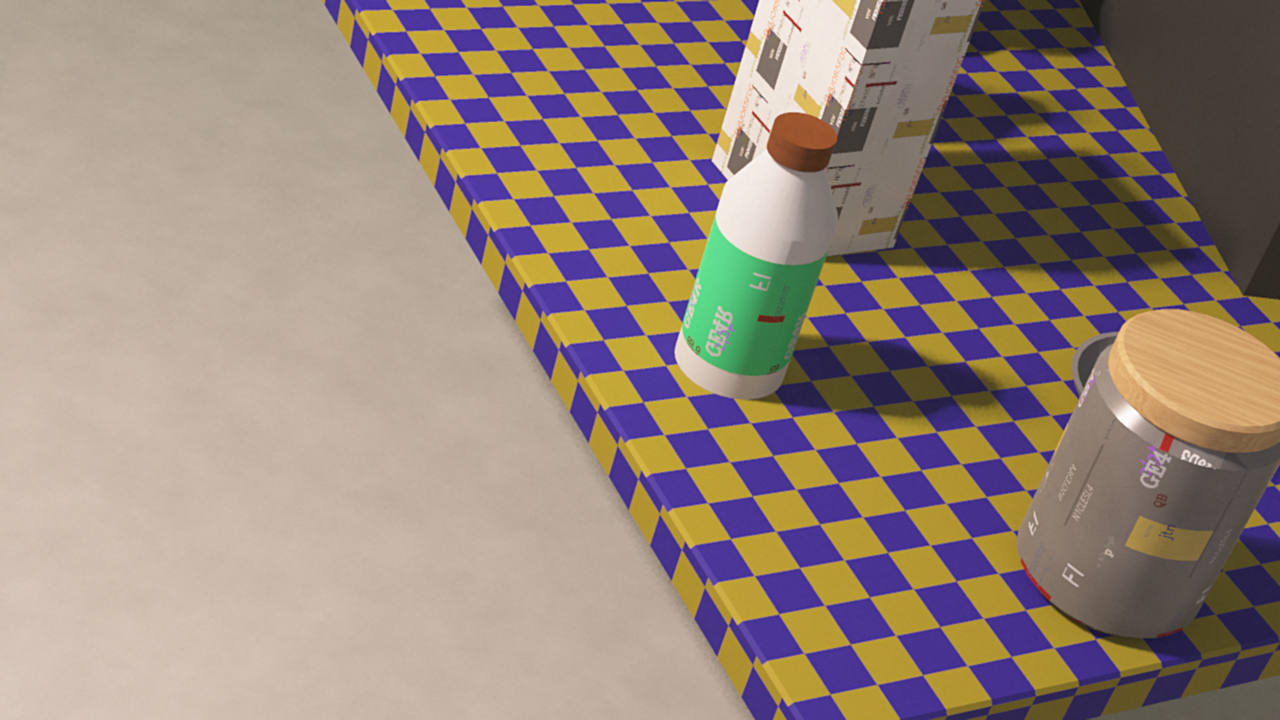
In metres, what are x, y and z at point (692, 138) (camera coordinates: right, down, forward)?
(0.030, -0.126, 1.214)

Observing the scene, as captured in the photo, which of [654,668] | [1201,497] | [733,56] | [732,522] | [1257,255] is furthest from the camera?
[654,668]

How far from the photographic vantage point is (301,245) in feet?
6.756

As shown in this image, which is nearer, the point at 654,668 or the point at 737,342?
the point at 737,342

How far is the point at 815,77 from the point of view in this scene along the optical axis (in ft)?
3.612

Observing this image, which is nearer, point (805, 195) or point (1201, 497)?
point (1201, 497)

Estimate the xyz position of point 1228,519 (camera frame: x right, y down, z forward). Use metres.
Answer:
(0.253, 0.069, 0.919)

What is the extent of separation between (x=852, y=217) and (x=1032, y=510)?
0.746 ft

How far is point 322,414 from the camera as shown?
187.6cm

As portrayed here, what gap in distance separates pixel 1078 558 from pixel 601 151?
37.9cm

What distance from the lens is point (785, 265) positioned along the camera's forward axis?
987 millimetres

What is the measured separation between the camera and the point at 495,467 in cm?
187.4

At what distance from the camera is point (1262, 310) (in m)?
1.209

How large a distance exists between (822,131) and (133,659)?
2.801ft

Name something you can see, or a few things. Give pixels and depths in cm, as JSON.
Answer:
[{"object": "jar", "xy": [1155, 474], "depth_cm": 90.3}]

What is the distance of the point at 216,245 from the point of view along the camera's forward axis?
2.029 metres

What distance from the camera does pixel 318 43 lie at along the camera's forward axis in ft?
7.713

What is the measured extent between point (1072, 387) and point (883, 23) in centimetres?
21.5
